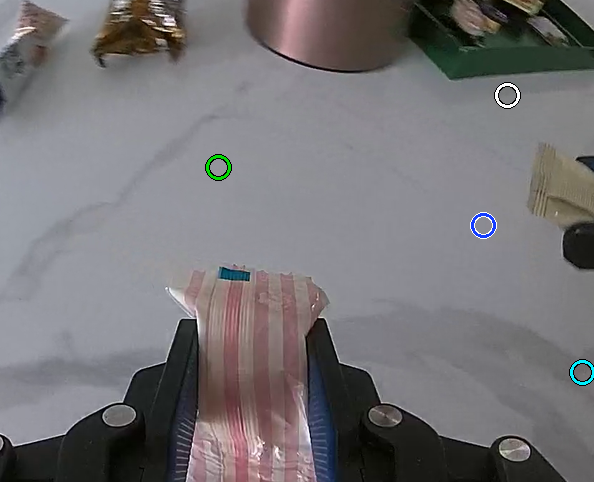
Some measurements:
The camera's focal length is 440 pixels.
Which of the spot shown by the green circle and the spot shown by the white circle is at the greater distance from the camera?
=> The spot shown by the white circle is the farther one.
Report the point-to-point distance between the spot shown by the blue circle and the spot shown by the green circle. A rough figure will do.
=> 17 centimetres
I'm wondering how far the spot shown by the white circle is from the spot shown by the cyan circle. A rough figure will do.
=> It comes to 25 centimetres.
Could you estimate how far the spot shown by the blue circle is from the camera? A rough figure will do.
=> Approximately 27 centimetres.
